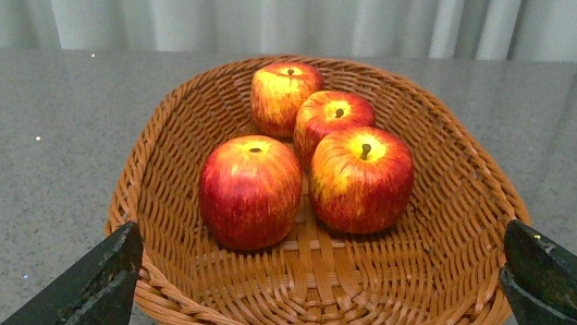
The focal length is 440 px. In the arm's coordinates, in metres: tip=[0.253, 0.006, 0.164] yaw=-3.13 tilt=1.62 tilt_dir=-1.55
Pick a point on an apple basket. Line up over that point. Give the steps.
Apple basket: pixel (326, 310)
Spot straight below the gripper: below the picture
Offset right in the picture ≈ 0.022 m
Offset up in the picture ≈ 0.094 m
Picture right, in the arm's axes = (cos(yaw), sin(yaw)) = (cos(-3.13), sin(-3.13)) = (-1.000, -0.012)
Picture up, in the arm's axes = (-sin(yaw), cos(yaw)) = (0.012, -1.000)
Move = offset right × picture right + offset up × picture up = 0.022 × (-1.000, -0.012) + 0.094 × (0.012, -1.000) = (-0.021, -0.094) m
Target = tip + move = (0.253, 0.006) + (-0.021, -0.094) = (0.232, -0.088) m
Distance to move = √((-0.021)² + (-0.094)²) = 0.096 m
Lined up before moving (within 0.02 m)? 0.096 ≥ 0.02, so no
